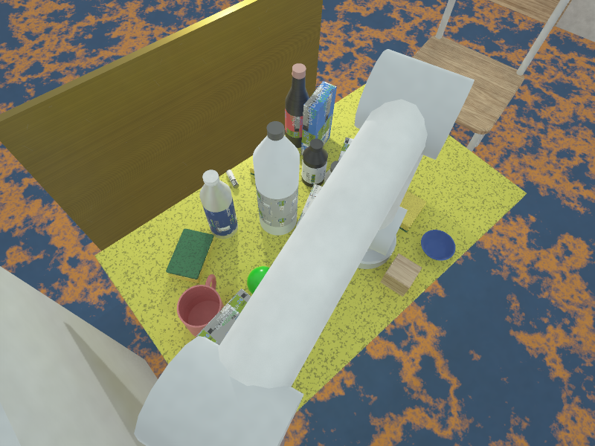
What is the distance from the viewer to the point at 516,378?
154.1 centimetres

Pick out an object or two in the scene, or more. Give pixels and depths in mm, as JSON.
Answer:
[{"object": "bottle", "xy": [296, 105], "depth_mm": 939}, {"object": "box", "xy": [318, 114], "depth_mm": 914}, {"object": "cube", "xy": [401, 274], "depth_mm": 837}]

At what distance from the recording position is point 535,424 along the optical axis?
146.6cm

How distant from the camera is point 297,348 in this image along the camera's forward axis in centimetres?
37.7

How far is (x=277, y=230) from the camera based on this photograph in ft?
3.00

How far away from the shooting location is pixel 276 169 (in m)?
0.73

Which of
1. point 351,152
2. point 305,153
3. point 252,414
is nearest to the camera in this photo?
point 252,414

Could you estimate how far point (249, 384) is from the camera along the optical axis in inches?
13.88

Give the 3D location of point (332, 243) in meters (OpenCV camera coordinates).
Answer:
(0.035, 0.020, 0.405)

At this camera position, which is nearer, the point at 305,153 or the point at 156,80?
the point at 305,153

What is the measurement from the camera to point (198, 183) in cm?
141.0

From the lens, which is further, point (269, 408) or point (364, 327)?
point (364, 327)

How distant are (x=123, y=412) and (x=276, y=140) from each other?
64.6cm

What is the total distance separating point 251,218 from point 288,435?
0.90m

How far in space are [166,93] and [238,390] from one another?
898 mm

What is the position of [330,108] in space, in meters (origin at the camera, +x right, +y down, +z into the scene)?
(0.079, -0.275, 0.969)

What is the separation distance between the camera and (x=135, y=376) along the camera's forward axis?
118.8 centimetres

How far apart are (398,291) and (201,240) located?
441 mm
